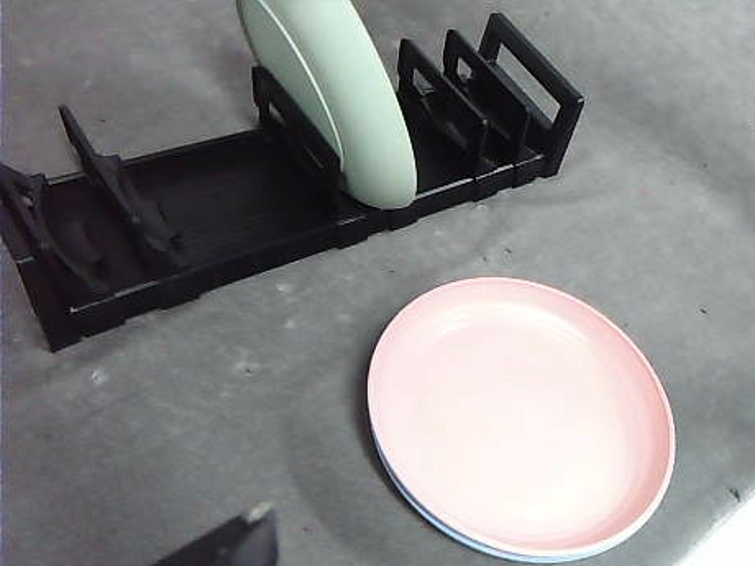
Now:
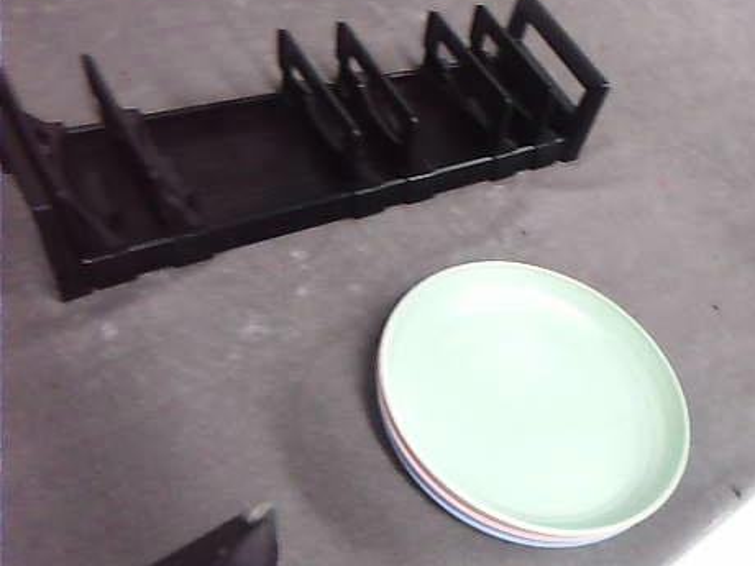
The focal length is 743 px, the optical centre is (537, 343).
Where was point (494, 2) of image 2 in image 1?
[466, 25]
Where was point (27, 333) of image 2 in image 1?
[18, 385]
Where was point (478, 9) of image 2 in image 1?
[449, 33]
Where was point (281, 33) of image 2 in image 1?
[255, 71]
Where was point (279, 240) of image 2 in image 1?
[265, 275]
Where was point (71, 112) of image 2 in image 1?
[51, 163]
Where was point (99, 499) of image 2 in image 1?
[98, 546]
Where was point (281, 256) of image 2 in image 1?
[268, 291]
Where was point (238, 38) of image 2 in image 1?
[214, 78]
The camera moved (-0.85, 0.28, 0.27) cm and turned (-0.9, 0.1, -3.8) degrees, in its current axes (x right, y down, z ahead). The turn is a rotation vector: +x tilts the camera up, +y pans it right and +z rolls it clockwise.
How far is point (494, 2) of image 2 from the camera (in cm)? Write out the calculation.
Same point in image 1: (466, 25)
Lens distortion: small
With the camera's turn undone = (466, 25) rotated by (0.9, -0.1, 3.8) degrees = (486, 7)
Parallax in x = 486 - 494 = -8 px, too small to triangulate
Depth ~ 74.0 cm
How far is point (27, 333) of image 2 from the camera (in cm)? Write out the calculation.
Same point in image 1: (18, 385)
Lens distortion: small
With the camera's turn undone = (18, 385) rotated by (0.9, -0.1, 3.8) degrees = (15, 339)
Parallax in x = 15 - 27 = -12 px
Pixels from centre = 15 - 537 = -522 px
Depth = (focal length * move right - pixels from centre * move ahead) / parallax = (743 * (-0.85) - (-522) * 0.27) / (-12) = (-631.55 - (-140.94)) / (-12) = -490.61 / (-12) = 40.9 cm
